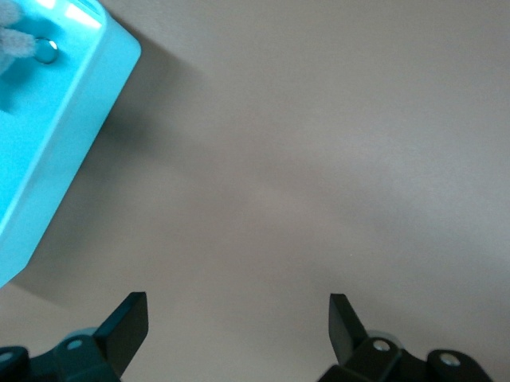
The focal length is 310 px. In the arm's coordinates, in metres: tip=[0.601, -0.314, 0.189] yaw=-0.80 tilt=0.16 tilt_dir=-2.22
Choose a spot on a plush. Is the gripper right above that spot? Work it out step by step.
Plush: pixel (17, 44)
Where the gripper would land: (243, 208)
Offset right in the image ≈ -0.193 m
Offset up in the image ≈ 0.168 m
Image right, in the arm's axes = (cos(yaw), sin(yaw)) = (cos(-0.80), sin(-0.80)) = (0.697, -0.717)
Image up, in the arm's axes = (-sin(yaw), cos(yaw)) = (0.717, 0.697)
Move = offset right × image right + offset up × image up = -0.193 × (0.697, -0.717) + 0.168 × (0.717, 0.697) = (-0.014, 0.255) m
Target = tip + move = (0.601, -0.314) + (-0.014, 0.255) = (0.587, -0.059) m
Length of the move = √((-0.014)² + 0.255²) = 0.255 m
Lined up (within 0.02 m)? 0.255 ≥ 0.02, so no
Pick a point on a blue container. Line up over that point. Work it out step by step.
Blue container: pixel (41, 117)
Where the gripper would land: (243, 208)
Offset right in the image ≈ -0.207 m
Offset up in the image ≈ 0.106 m
Image right, in the arm's axes = (cos(yaw), sin(yaw)) = (cos(-0.80), sin(-0.80)) = (0.697, -0.717)
Image up, in the arm's axes = (-sin(yaw), cos(yaw)) = (0.717, 0.697)
Move = offset right × image right + offset up × image up = -0.207 × (0.697, -0.717) + 0.106 × (0.717, 0.697) = (-0.068, 0.222) m
Target = tip + move = (0.601, -0.314) + (-0.068, 0.222) = (0.533, -0.092) m
Length of the move = √((-0.068)² + 0.222²) = 0.232 m
Lined up already (within 0.02 m)? 0.232 ≥ 0.02, so no
